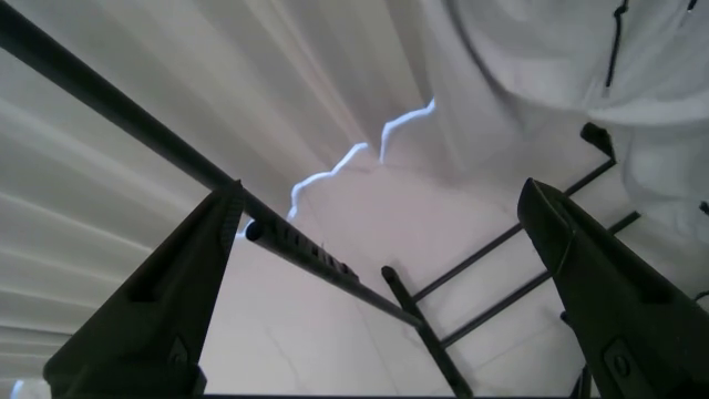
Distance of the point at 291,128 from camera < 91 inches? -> yes
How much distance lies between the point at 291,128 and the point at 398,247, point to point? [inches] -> I'd say 19.7 inches.
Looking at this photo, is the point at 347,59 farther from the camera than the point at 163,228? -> no
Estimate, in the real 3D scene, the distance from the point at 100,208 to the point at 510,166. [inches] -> Approximately 47.3 inches.
